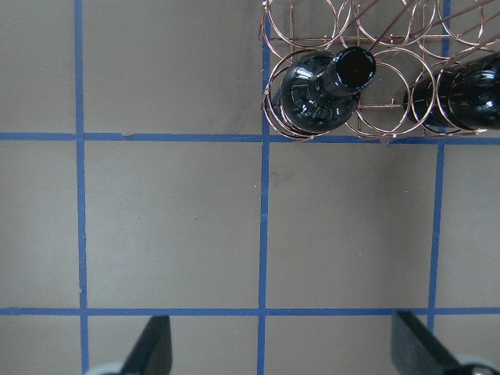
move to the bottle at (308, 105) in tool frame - right: 3.5 cm, up: 11.4 cm and forward: 15.8 cm
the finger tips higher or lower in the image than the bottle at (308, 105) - lower
